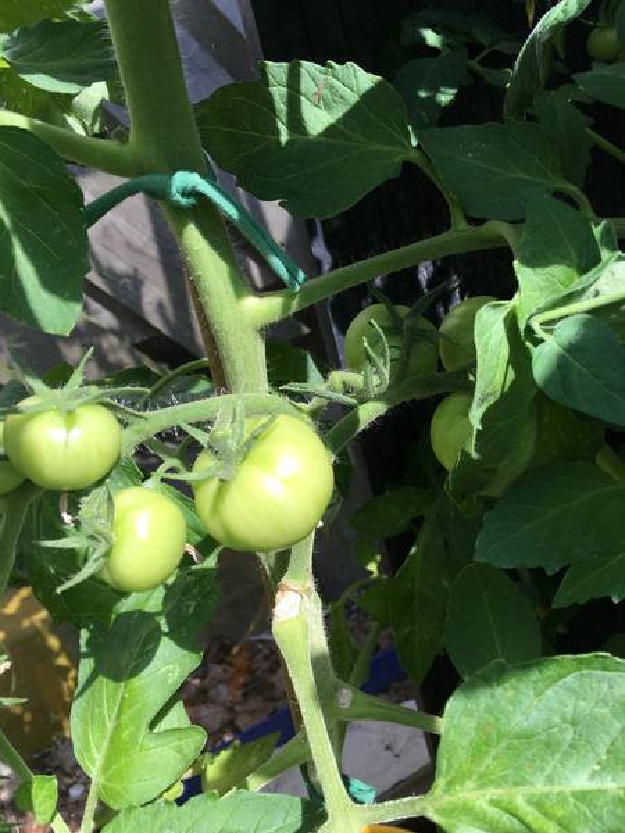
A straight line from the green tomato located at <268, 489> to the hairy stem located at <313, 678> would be 0.093 m long.
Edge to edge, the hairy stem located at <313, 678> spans 0.015 m.
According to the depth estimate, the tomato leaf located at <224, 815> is 0.512 m from the camera.
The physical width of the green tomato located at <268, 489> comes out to 0.045 m.
